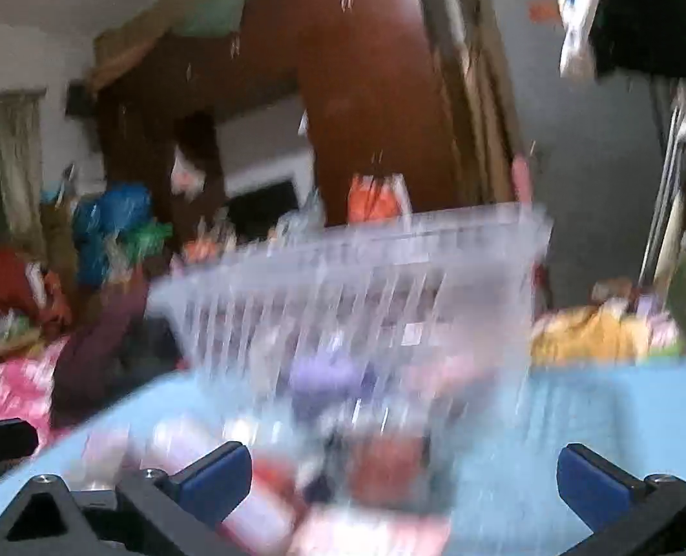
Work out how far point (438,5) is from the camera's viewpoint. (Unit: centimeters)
~248.7 centimeters.
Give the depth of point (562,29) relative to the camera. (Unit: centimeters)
~218.3 centimeters.
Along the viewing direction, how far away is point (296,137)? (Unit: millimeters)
~3266 millimeters.
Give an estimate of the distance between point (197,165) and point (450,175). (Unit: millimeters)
~1938 millimeters.
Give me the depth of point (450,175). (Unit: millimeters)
~2362 millimeters.
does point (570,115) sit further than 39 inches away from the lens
Yep.
